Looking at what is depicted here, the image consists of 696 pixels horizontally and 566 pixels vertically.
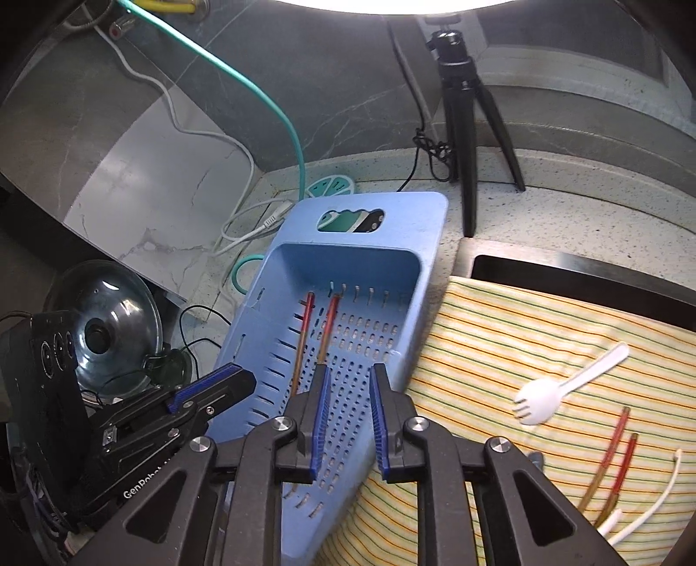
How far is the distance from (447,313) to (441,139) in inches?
8.17

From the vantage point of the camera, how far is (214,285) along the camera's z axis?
0.44 m

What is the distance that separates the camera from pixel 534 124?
0.617ft

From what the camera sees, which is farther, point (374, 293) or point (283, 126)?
point (283, 126)

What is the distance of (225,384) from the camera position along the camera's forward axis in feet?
0.49

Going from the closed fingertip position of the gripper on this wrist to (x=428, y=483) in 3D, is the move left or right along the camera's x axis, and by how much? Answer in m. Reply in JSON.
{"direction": "right", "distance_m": 0.019}

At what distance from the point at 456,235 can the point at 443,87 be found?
162 mm

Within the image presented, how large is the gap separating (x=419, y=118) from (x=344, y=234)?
18.0 cm

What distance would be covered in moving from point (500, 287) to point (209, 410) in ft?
0.73

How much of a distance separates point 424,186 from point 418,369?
0.824ft

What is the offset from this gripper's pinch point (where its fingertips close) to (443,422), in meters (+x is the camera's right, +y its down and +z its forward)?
(0.068, 0.052, 0.046)

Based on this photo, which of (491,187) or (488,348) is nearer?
(488,348)

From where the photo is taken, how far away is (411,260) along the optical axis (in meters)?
0.20

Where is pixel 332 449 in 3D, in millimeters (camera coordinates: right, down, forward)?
(-16, 140, 231)

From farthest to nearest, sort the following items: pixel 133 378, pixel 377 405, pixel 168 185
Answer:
pixel 133 378, pixel 168 185, pixel 377 405

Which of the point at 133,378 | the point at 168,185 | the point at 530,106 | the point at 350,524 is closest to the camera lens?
the point at 350,524

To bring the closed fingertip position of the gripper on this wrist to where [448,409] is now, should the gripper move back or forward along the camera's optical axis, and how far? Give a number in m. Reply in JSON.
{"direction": "forward", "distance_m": 0.049}

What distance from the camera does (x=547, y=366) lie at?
0.15 metres

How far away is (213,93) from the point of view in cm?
29.0

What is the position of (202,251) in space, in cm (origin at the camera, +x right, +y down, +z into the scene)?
(-26.0, -8.9, 41.7)

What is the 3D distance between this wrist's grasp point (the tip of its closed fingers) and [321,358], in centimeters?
15.4

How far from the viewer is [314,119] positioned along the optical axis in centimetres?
31.2

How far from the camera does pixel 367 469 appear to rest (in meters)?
0.18

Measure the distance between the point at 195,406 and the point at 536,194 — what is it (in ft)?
1.25

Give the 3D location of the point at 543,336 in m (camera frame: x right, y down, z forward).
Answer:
(0.146, 0.025, 0.164)

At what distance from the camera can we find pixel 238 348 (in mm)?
260

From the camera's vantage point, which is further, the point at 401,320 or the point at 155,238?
the point at 155,238
